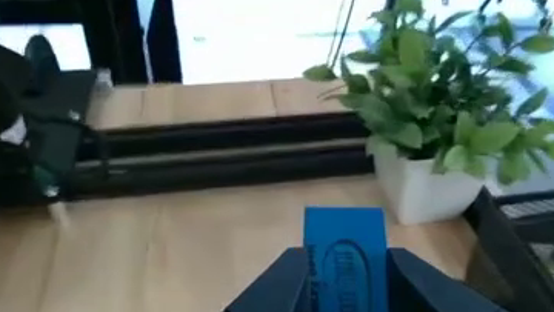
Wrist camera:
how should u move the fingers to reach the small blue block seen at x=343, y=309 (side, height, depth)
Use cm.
It needs 0.3 centimetres left, 0.2 centimetres down and 1.3 centimetres back.

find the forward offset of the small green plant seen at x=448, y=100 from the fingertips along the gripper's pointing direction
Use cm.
Approx. 20.7 centimetres.

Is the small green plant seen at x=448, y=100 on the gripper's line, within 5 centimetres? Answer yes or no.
No.

